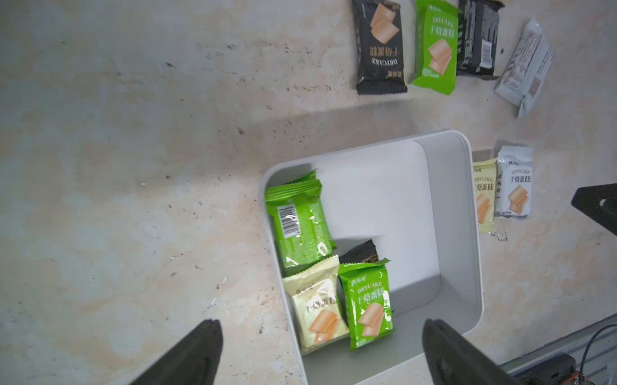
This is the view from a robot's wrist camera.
gripper axis vs the green packet back-up located at (300, 230): inside 0.4 inches? Reply YES or NO.
Answer: NO
So how far away from us is the green packet back-up located at (300, 230) in this picture? Round it. Tell me briefly.
Answer: 7 inches or so.
